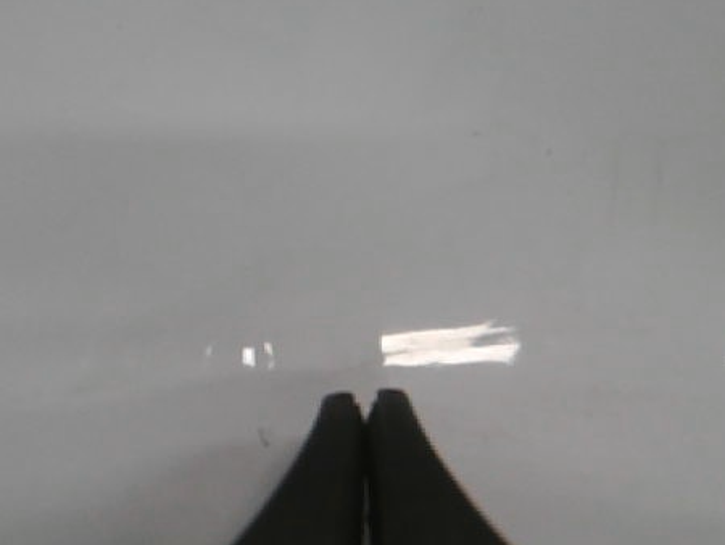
Input: Range to the spot at x=237, y=439?
Output: 14.3cm
Input: Of the two, the spot at x=440, y=224 and the spot at x=319, y=537, which one is farther back?
Output: the spot at x=440, y=224
Input: How much distance separates the camera from the spot at x=393, y=470?
Output: 9.0cm
Input: Roughly how far is the spot at x=287, y=102 from the spot at x=400, y=490 in the actual scene?
Output: 8.2cm
Input: From where this photo was taken, how far away is the spot at x=287, y=102?
Output: 14.4cm
Input: The spot at x=260, y=176 vs the spot at x=400, y=490, which is nearer the lens?
Output: the spot at x=400, y=490
